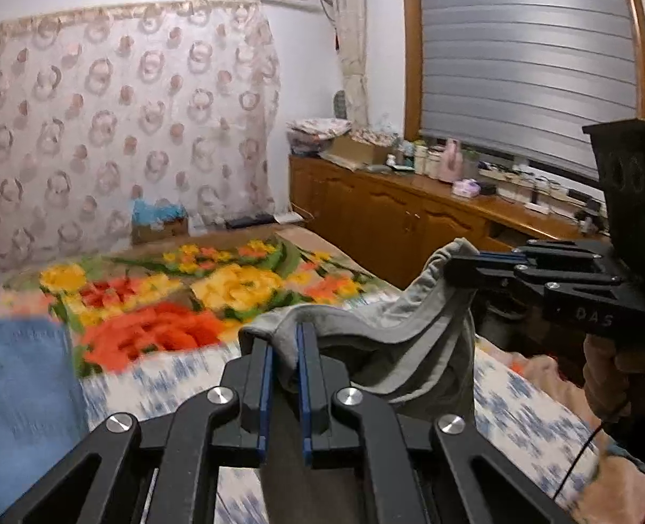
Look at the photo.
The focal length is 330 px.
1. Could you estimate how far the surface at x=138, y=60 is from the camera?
1.44 m
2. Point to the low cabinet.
x=400, y=210
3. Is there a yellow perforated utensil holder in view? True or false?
false
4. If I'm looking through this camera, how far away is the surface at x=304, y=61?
2.08 m
